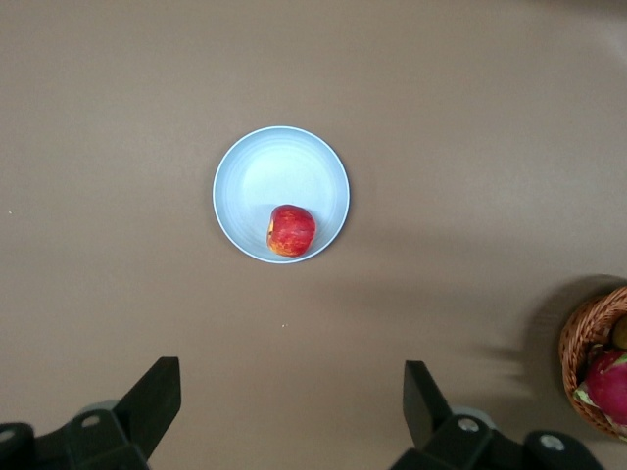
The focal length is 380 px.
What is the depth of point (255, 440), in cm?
62.6
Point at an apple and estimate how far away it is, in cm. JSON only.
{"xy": [292, 224], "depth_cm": 50.6}
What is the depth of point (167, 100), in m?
0.556
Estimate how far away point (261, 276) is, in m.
0.591
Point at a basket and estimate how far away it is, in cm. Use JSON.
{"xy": [589, 327], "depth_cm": 53.7}
